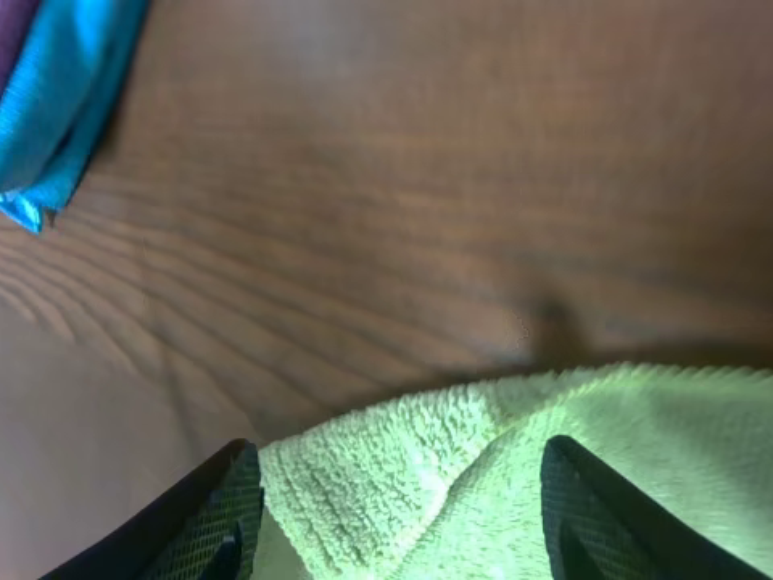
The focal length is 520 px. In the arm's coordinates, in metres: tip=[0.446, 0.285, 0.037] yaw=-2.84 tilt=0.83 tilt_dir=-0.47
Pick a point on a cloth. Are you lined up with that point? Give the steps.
Cloth: at (765, 453)
Going straight down, the gripper lands at: (504, 445)
Gap right in the picture ≈ 0.053 m
Gap up in the picture ≈ 0.003 m
Picture right, in the arm's axes = (cos(yaw), sin(yaw)) = (cos(-2.84), sin(-2.84)) = (-0.955, -0.297)
Picture up, in the arm's axes = (-sin(yaw), cos(yaw)) = (0.297, -0.955)
Move = gap right × picture right + gap up × picture up = 0.053 × (-0.955, -0.297) + 0.003 × (0.297, -0.955) = (-0.050, -0.019) m
Target = tip + move = (0.446, 0.285) + (-0.050, -0.019) = (0.396, 0.266) m
Distance to move = √((-0.050)² + (-0.019)²) = 0.053 m
Lined up (within 0.02 m)? 0.053 ≥ 0.02, so no
